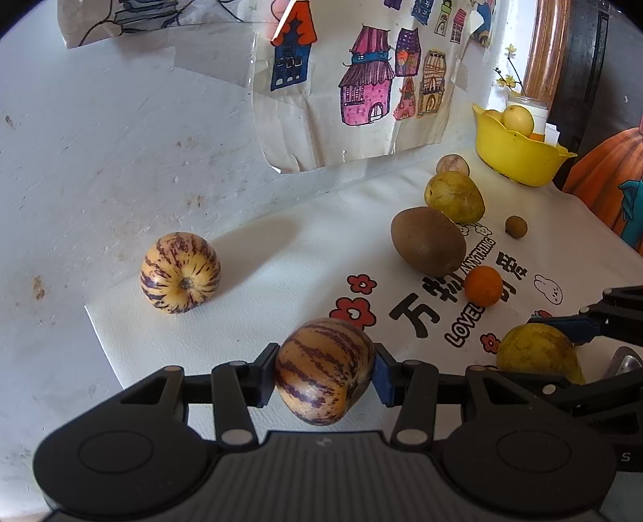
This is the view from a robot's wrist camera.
- the striped cream-and-purple melon located at <324, 363>_width (inches): 1.6
- distance camera to the small brown fruit located at <514, 225> (inches): 11.7
- estimated 3D distance, the small brown fruit located at <514, 225> to the yellow bowl located at <530, 162> (inches): 7.8
